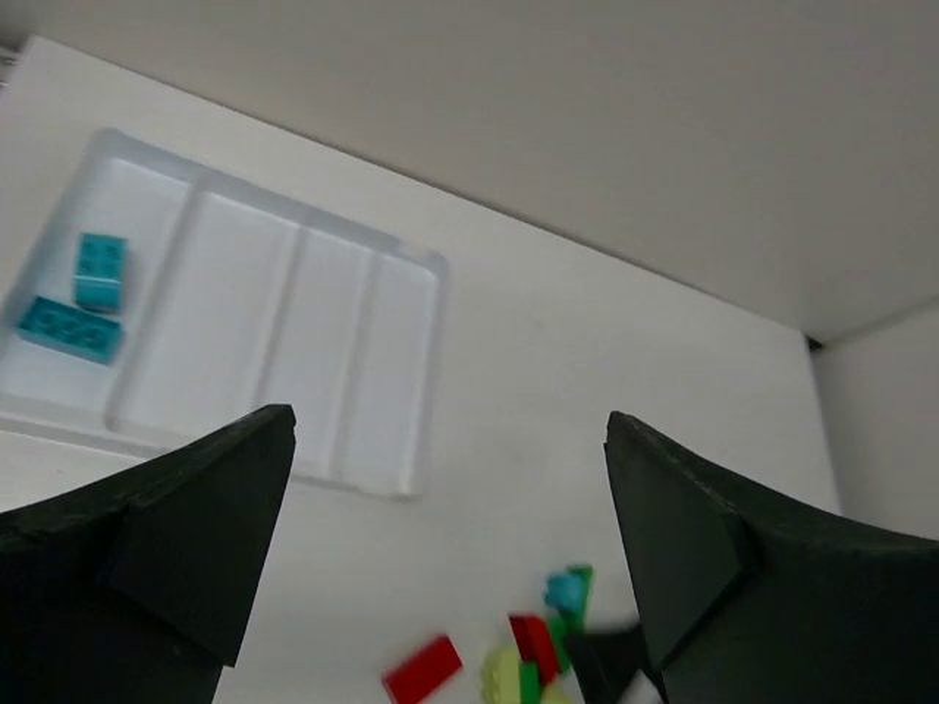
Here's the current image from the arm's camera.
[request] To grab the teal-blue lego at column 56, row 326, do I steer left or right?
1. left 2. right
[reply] 1. left
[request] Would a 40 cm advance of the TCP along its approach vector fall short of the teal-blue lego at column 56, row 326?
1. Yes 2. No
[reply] 2. No
